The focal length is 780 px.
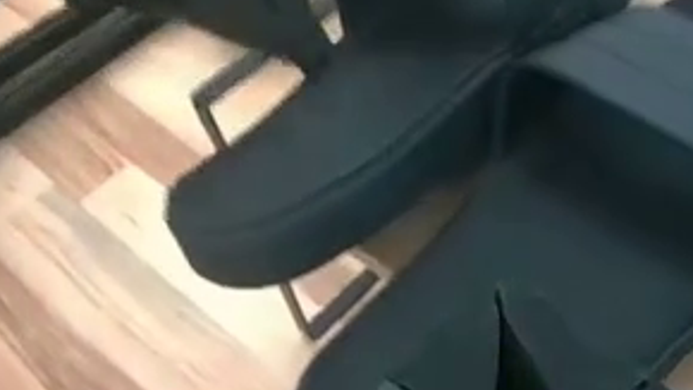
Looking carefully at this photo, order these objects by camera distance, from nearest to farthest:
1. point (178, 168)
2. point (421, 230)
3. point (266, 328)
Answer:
1. point (421, 230)
2. point (266, 328)
3. point (178, 168)

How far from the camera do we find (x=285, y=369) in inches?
16.69

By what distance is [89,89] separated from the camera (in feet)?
2.022

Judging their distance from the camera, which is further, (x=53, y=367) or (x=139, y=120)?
(x=139, y=120)

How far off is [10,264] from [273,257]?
333mm

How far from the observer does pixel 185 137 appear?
55.7 cm

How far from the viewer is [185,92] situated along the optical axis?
0.591m

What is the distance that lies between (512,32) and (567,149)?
4.5cm

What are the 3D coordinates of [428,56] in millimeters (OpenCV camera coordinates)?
(30, -49, 274)

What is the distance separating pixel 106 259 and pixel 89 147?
0.109 meters

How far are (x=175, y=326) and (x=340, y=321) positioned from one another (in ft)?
0.318

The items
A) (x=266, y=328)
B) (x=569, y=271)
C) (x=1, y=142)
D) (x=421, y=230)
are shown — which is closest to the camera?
(x=569, y=271)

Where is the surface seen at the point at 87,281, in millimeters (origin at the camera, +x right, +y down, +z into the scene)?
(-158, 52, 492)

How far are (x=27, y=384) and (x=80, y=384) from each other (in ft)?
0.105

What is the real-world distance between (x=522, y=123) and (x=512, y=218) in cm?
3.8

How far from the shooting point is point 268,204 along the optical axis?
24.9 cm

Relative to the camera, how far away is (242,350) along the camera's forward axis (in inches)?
17.23

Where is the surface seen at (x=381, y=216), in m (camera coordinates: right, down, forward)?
(0.012, 0.007, 0.252)

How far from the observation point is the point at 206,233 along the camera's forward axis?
248mm

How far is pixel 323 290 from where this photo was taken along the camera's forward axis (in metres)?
0.452

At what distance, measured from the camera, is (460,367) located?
7.7 cm

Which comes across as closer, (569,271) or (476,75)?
(569,271)

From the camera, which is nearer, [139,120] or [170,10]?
[170,10]
